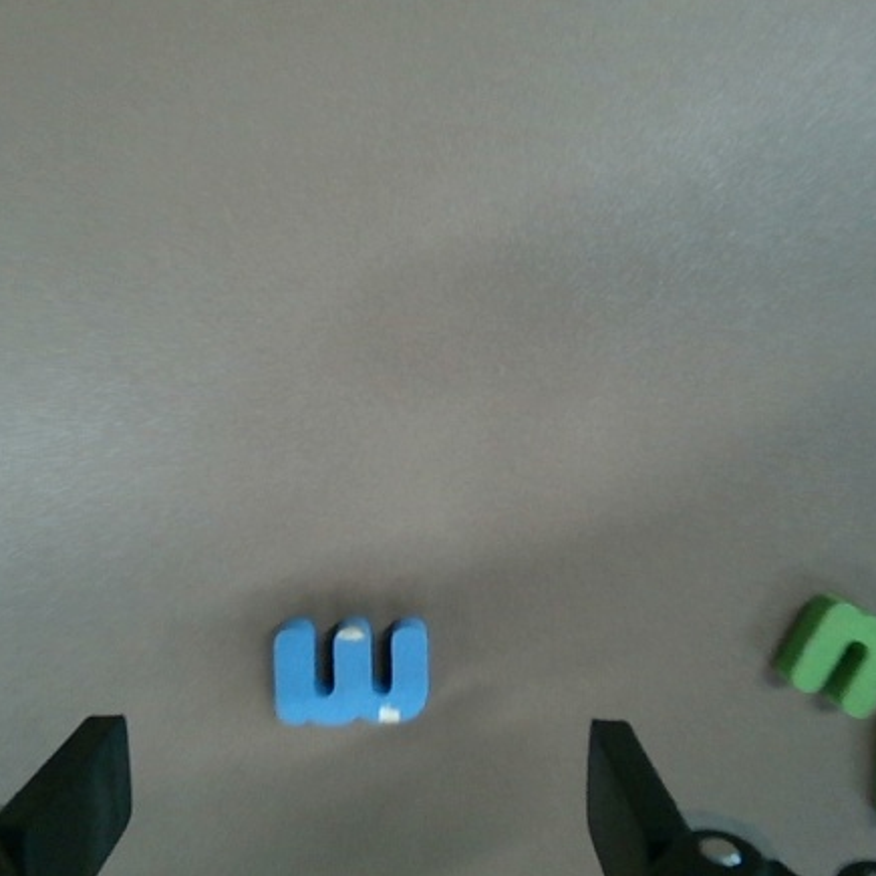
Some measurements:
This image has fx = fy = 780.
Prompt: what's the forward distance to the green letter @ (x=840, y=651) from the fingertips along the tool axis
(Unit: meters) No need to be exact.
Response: The green letter @ (x=840, y=651): 0.02 m.

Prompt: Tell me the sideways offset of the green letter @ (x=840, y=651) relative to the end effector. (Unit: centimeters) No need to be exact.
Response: Something like 11 cm right.

